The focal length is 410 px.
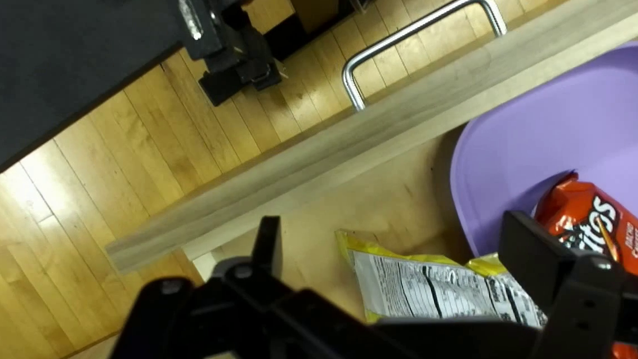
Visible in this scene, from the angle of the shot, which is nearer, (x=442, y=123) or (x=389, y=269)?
(x=442, y=123)

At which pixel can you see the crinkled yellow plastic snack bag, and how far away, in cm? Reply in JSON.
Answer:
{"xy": [439, 286], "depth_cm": 26.9}

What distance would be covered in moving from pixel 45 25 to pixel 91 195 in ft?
3.381

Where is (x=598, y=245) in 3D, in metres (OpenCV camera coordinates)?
(0.180, 0.043, 0.267)

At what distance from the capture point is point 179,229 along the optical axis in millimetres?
219

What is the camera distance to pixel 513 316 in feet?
0.792

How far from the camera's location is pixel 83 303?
3.933ft

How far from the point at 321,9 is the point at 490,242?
0.558 metres

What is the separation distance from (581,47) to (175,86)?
1030 mm

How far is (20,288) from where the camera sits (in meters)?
1.198

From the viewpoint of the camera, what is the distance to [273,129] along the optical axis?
109.4 centimetres

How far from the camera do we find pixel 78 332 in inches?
47.81

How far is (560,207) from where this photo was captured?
0.275 meters

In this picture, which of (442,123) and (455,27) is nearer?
(442,123)

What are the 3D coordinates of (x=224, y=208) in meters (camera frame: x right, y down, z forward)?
(-0.050, 0.016, 0.216)

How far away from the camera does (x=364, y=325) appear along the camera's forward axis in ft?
0.288

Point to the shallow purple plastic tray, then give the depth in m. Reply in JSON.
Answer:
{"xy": [557, 121], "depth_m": 0.303}

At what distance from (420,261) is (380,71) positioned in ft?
2.831

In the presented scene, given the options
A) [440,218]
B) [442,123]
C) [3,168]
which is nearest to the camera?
[442,123]
